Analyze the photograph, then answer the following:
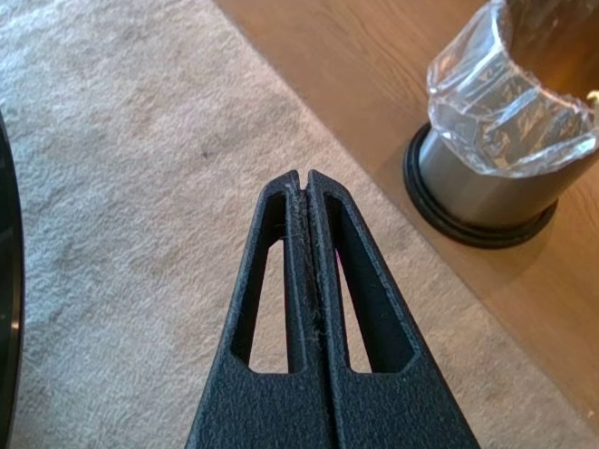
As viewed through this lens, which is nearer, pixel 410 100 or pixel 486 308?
pixel 486 308

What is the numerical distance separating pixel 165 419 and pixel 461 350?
0.389m

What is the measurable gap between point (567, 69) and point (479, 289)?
0.999 ft

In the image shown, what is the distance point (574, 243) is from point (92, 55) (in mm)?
792

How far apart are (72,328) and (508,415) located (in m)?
0.563

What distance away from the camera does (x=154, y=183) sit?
0.850 metres

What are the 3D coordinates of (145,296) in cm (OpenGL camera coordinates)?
(-20.5, -9.6, -77.4)

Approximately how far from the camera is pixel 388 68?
1.006m

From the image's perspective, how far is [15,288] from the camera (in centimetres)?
31.0

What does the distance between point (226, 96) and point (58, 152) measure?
270mm

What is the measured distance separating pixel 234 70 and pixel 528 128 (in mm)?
513

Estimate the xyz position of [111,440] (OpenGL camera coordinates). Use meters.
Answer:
(-0.225, -0.259, -0.691)

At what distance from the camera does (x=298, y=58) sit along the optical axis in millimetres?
988

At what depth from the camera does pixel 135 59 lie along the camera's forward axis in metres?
0.946

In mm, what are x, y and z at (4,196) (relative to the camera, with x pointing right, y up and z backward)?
(-173, 16, -335)

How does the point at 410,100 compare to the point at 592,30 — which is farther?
the point at 410,100

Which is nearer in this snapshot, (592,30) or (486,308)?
(592,30)

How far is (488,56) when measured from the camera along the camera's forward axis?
619mm

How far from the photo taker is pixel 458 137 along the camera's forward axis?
0.632 meters

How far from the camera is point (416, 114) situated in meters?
0.970

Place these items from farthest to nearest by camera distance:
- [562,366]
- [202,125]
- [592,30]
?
[202,125], [562,366], [592,30]

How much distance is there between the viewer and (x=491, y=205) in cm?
80.2

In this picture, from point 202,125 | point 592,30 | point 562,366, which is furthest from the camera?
point 202,125
